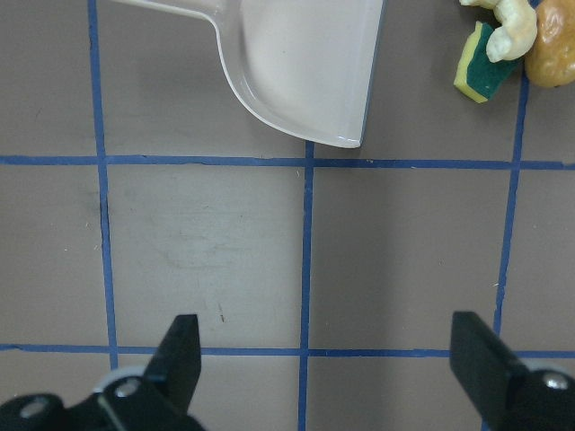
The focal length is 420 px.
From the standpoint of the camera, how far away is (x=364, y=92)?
0.465m

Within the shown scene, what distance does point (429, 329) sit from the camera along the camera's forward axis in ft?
1.711

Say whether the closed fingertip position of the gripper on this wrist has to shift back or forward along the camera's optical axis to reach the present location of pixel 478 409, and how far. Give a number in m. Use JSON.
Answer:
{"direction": "back", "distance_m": 0.037}

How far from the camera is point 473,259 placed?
50.6 cm

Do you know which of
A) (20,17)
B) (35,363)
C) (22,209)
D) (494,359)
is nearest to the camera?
(494,359)

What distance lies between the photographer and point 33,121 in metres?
0.474

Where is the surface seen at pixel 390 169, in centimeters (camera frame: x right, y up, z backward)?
(11.0, 5.2, -48.6)

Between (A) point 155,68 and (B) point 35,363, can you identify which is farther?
(B) point 35,363

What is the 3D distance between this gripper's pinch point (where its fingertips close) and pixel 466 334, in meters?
0.051

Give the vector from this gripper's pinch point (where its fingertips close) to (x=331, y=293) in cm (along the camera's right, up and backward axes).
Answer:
(3.4, -5.7, -35.3)

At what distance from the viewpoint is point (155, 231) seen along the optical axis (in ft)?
1.632

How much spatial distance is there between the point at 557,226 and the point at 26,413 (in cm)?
55.4

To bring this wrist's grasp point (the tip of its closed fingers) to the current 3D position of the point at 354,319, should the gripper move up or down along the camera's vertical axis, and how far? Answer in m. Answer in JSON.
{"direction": "down", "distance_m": 0.091}

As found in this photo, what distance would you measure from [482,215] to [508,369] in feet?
1.393

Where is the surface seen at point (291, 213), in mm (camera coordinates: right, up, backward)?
(-4, 1, -494)

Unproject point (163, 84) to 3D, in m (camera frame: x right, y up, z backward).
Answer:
(-0.147, 0.145, -0.468)

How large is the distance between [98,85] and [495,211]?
47.8 cm

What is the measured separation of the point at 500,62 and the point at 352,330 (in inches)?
13.69

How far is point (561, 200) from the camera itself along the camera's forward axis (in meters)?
0.494

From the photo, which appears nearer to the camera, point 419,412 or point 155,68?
point 155,68

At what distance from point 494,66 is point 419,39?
3.34 inches

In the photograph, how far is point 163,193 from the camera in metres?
0.489

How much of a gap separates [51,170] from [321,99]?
0.320m

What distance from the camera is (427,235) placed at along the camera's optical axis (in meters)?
0.500

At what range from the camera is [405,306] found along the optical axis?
0.516m

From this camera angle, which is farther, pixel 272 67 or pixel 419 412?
pixel 419 412

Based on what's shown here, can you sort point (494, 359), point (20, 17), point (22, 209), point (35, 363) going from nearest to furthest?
point (494, 359) < point (20, 17) < point (22, 209) < point (35, 363)
